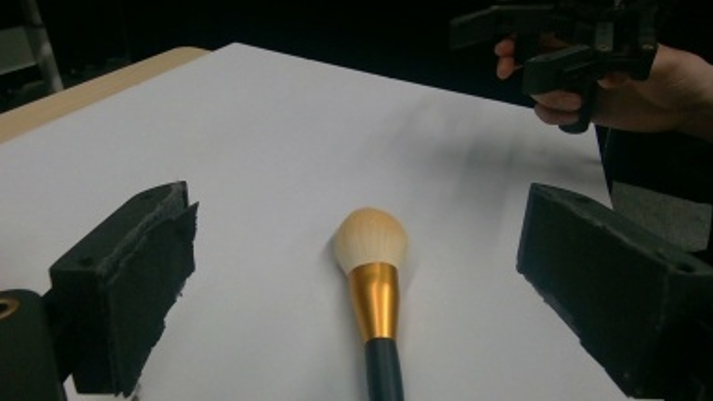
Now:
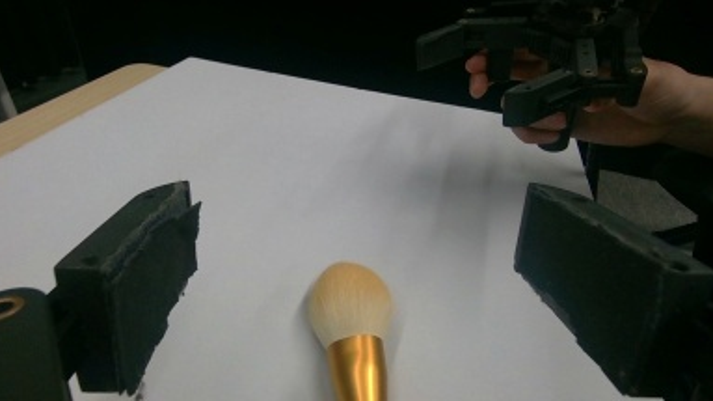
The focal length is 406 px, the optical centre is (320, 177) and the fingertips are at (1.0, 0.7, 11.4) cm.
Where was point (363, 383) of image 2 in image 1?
[380, 297]
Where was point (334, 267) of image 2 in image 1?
[358, 211]
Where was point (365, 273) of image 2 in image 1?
[386, 216]
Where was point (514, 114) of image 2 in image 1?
[533, 82]
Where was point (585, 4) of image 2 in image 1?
out of view
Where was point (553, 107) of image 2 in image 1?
[569, 77]
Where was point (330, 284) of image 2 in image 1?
[355, 221]
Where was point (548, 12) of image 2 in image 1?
out of view
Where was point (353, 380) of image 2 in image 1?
[370, 294]
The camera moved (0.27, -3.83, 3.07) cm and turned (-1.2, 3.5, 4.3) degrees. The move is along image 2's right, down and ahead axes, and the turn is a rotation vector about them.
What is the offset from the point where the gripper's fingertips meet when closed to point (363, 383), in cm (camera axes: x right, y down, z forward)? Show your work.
Same point in image 1: (380, 297)
Lens distortion: small
Corrected for the turn = (380, 297) rotated by (1.2, -3.5, -4.3) degrees = (363, 283)
Shift in y = 283 − 383 = -100 px
Pixels from centre = 283 − 177 = 106 px
Depth = (focal length × move down − pixels from centre × move ahead) ÷ shift = (406 × (-3.83) − 106 × 3.07) ÷ (-100) = (-1554.98 − 325.42) ÷ (-100) = -1880.4 ÷ (-100) = 18.8 cm
Right of the camera = (x − centre x) × depth ÷ focal length = (363 − 320) × 18.8 ÷ 406 = 2.0 cm
Down from the camera = (y − centre y) × depth ÷ focal length = (383 − 177) × 18.8 ÷ 406 = 9.5 cm
Offset = (right, down, depth) − fingertips = (2.0, 9.5, 18.8) − (1.0, 0.7, 11.4) = (1.0, 8.8, 7.4) cm
Between the fingers? no
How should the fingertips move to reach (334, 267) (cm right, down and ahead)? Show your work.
Same point in image 1: (358, 211)
Lens distortion: small
Corrected for the turn = (358, 211) rotated by (1.2, -3.5, -4.3) degrees = (335, 200)
Shift in y = 200 − 267 = -67 px
Pixels from centre = 200 − 177 = 23 px
Depth = (focal length × move down − pixels from centre × move ahead) ÷ shift = (406 × (-3.83) − 23 × 3.07) ÷ (-67) = (-1554.98 − 70.61) ÷ (-67) = -1625.59 ÷ (-67) = 24.3 cm
Right of the camera = (x − centre x) × depth ÷ focal length = (334 − 320) × 24.3 ÷ 406 = 0.8 cm
Down from the camera = (y − centre y) × depth ÷ focal length = (267 − 177) × 24.3 ÷ 406 = 5.4 cm
Offset = (right, down, depth) − fingertips = (0.8, 5.4, 24.3) − (1.0, 0.7, 11.4) = (-0.2, 4.7, 12.9) cm
Between the fingers? no
